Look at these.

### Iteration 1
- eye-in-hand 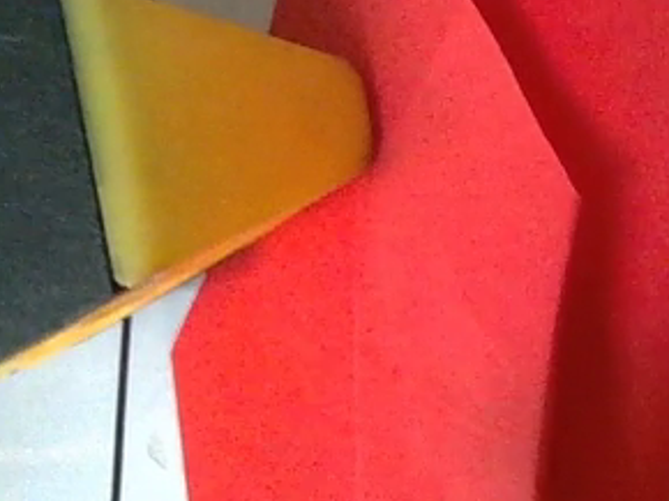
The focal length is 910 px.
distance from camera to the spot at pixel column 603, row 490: 92 mm
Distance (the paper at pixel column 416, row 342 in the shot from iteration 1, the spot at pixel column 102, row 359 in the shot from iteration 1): 104 mm
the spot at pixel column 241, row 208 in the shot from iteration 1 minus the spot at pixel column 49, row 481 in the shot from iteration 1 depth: -101 mm

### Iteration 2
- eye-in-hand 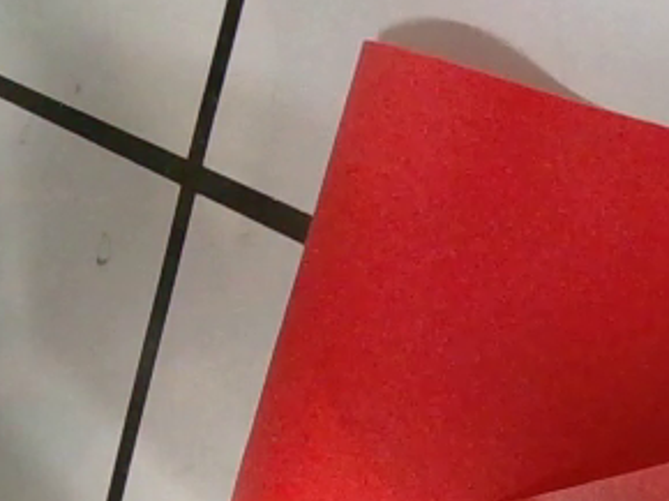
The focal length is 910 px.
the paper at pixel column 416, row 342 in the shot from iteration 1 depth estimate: 114 mm
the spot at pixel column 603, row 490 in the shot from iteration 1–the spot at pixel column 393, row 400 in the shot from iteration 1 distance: 33 mm
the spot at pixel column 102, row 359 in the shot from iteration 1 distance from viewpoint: 199 mm
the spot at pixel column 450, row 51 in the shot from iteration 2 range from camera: 105 mm
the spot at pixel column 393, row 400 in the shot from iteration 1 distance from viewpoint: 117 mm
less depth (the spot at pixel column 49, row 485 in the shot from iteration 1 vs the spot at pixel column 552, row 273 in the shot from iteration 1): The spot at pixel column 552, row 273 in the shot from iteration 1
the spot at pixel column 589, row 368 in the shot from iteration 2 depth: 86 mm
